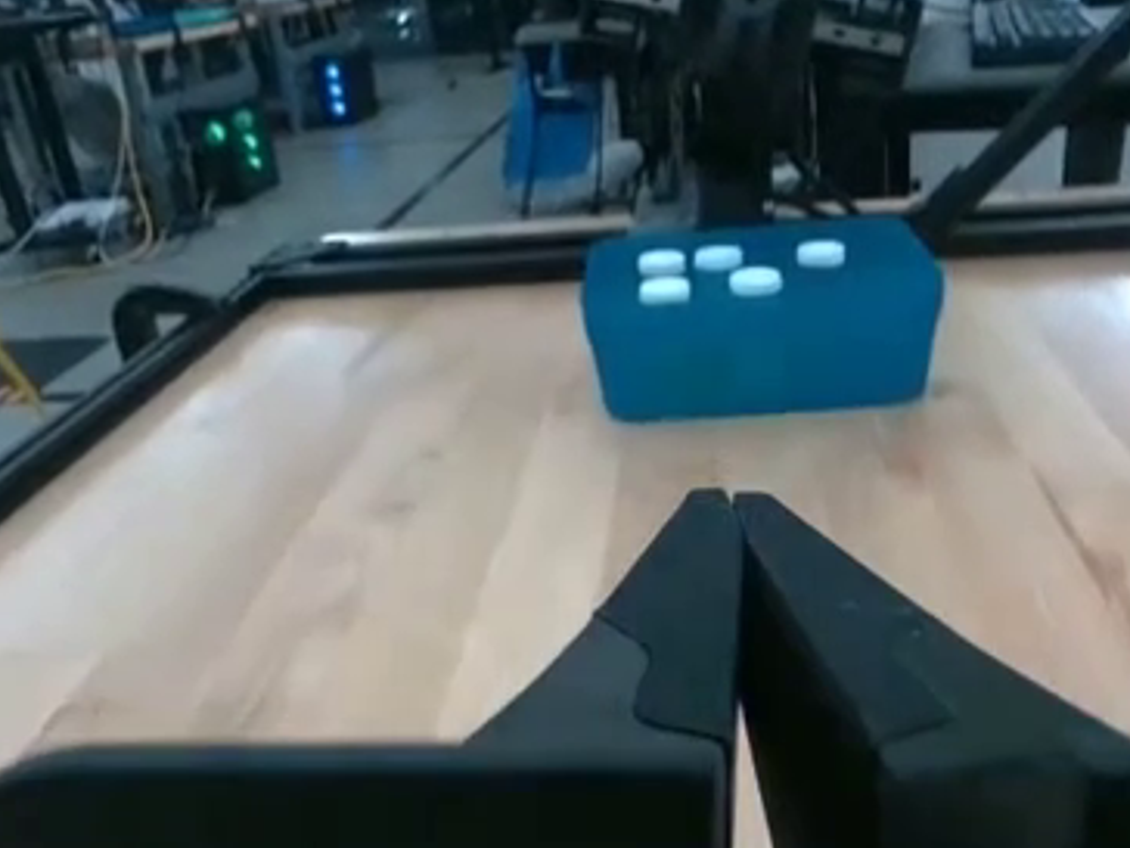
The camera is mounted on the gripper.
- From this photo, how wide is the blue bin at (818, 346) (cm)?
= 17.3
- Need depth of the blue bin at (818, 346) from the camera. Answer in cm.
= 50.3
